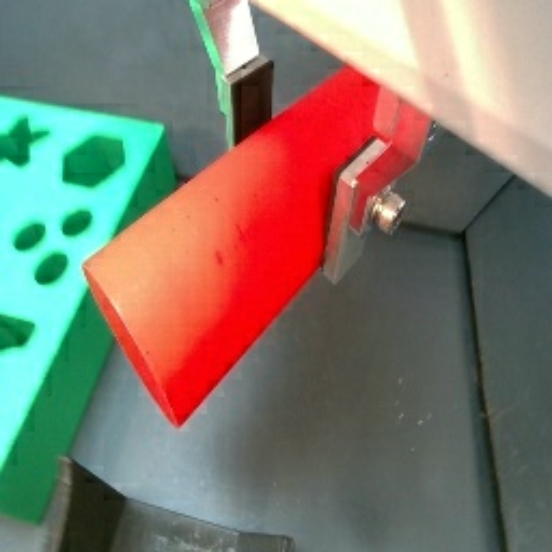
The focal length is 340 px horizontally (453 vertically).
### What depth does the camera see pixel x=490, y=417 at, in centimetres? Roughly is fine. Don't use digits.
Twenty-two centimetres.

### Say the depth of pixel x=287, y=216. (in centimetres) Roughly is fine. Don't use digits.
Twelve centimetres.

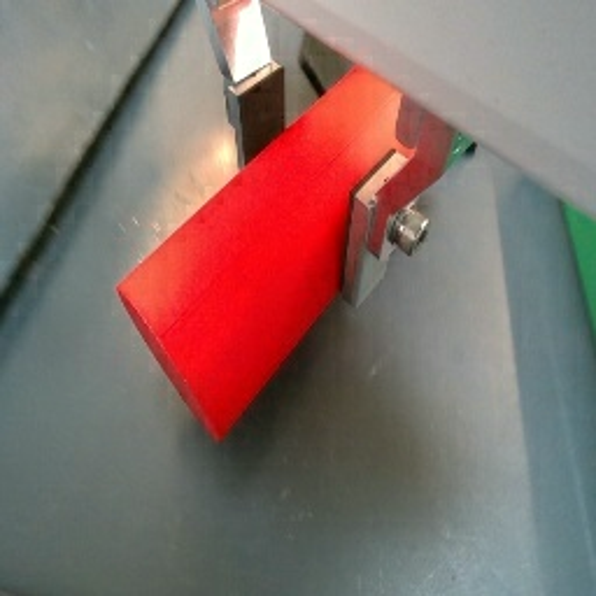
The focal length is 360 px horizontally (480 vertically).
### What depth does the camera see pixel x=224, y=534 at, in centimetres? Roughly is fine. Don't use digits.
Thirteen centimetres.

### Say the depth of pixel x=569, y=571. (in centimetres) Roughly is fine. Don't use digits.
Twelve centimetres.

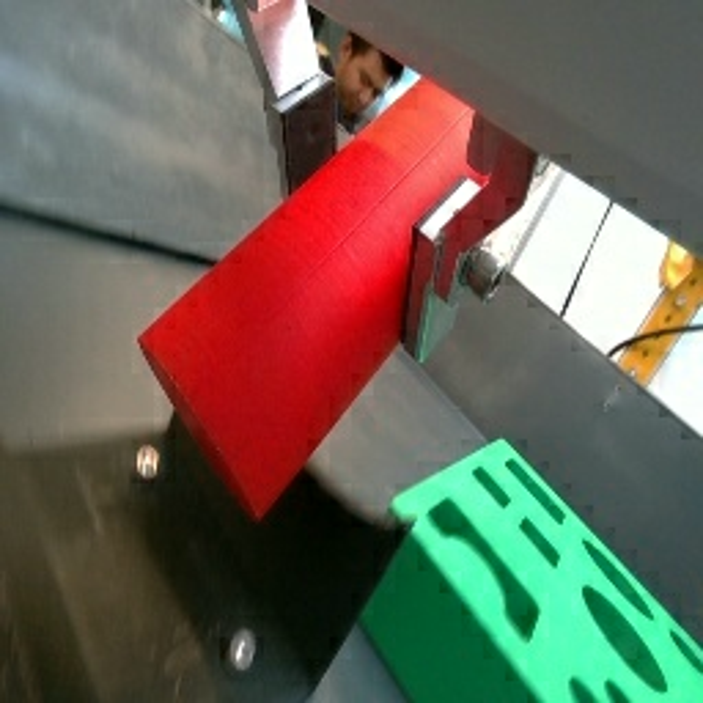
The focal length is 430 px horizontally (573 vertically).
### What depth does the camera see pixel x=94, y=572 at, in centimetres? Roughly is fine. Don't use digits.
Fifteen centimetres.

### Say the depth of pixel x=366, y=264. (in centimetres) Roughly is fine. Don't use digits.
Eleven centimetres.

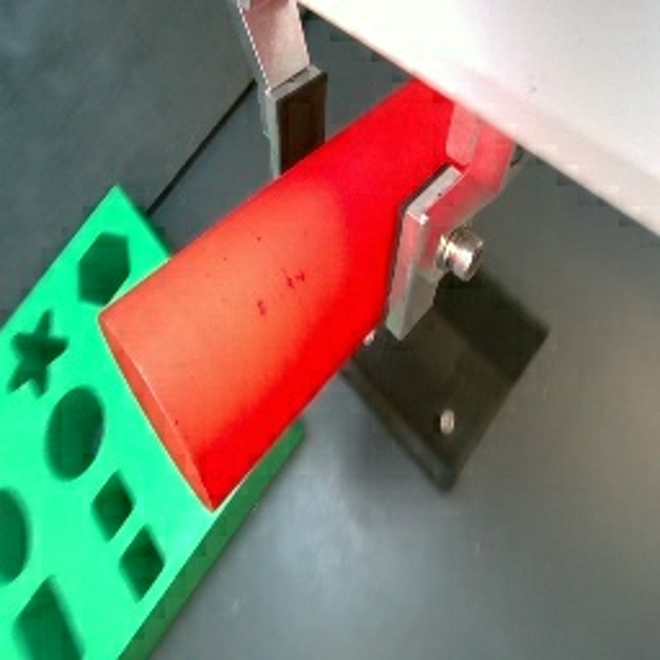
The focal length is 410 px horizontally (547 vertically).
### What depth does the camera see pixel x=192, y=171 at, in centimetres? Roughly is fine. Don't use digits.
Forty centimetres.

### Say the depth of pixel x=76, y=246. (in centimetres) Roughly is fine. Don't use digits.
Thirty-five centimetres.

